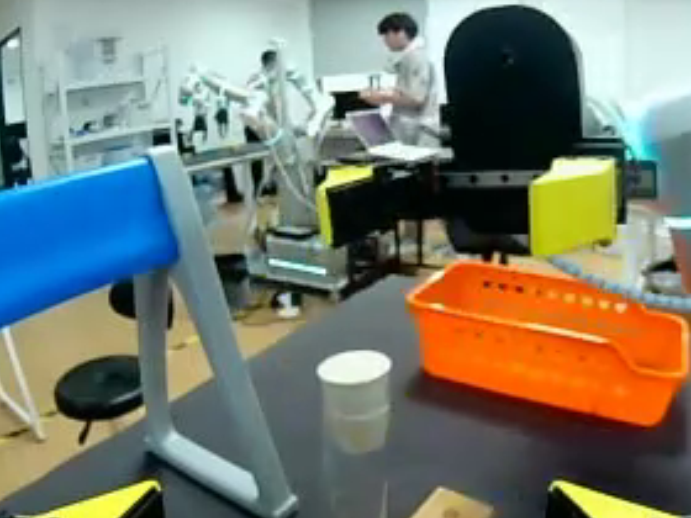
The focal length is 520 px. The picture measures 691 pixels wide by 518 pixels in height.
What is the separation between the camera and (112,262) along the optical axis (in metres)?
0.284

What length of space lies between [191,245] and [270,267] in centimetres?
264.6

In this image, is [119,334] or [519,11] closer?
[519,11]

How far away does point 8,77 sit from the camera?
15.071ft

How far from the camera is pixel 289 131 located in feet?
9.842

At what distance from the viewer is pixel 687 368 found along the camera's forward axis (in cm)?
39.8

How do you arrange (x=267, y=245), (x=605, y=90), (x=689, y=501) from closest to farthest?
(x=689, y=501) < (x=267, y=245) < (x=605, y=90)

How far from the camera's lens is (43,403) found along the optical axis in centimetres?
190.3

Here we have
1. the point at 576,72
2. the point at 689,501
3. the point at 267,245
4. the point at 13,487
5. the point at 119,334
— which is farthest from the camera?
the point at 267,245

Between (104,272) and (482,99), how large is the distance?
0.732 ft

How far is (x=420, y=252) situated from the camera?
10.441 ft

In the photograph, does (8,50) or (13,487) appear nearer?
(13,487)

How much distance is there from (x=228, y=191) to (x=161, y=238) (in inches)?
198.77

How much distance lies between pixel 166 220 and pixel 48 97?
4.767 m

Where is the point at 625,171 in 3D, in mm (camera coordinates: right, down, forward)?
(118, -39, 197)

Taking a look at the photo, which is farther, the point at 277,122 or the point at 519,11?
the point at 277,122

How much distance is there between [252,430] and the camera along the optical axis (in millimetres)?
348

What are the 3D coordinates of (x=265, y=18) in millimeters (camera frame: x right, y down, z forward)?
(-978, -2966, 5912)

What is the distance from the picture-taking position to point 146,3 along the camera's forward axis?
4.607 meters

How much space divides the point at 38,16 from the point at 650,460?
5.141m

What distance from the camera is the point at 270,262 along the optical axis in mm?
2944

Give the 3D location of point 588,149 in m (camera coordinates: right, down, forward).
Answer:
(0.109, -0.051, 0.215)

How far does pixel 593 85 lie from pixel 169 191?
200.97 inches
